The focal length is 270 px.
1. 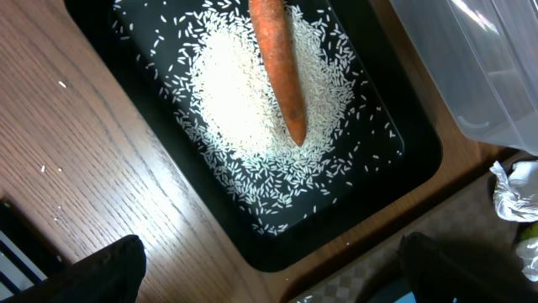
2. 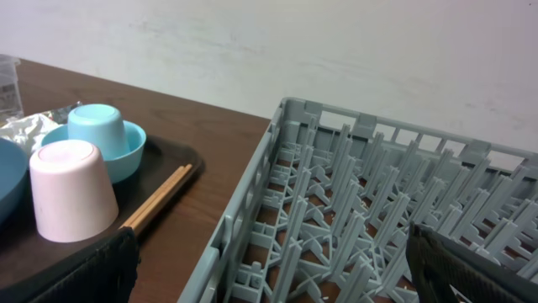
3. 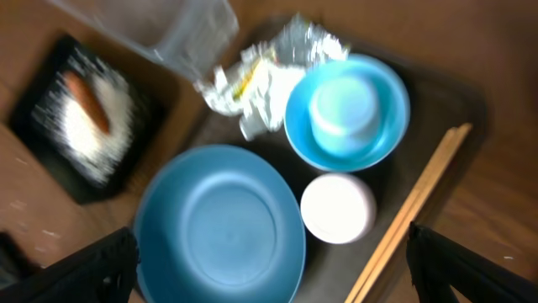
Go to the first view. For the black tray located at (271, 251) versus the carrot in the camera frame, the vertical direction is down.
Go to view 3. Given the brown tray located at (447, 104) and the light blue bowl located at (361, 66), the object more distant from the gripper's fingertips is the brown tray.
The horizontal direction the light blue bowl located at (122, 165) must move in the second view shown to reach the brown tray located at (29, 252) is left.
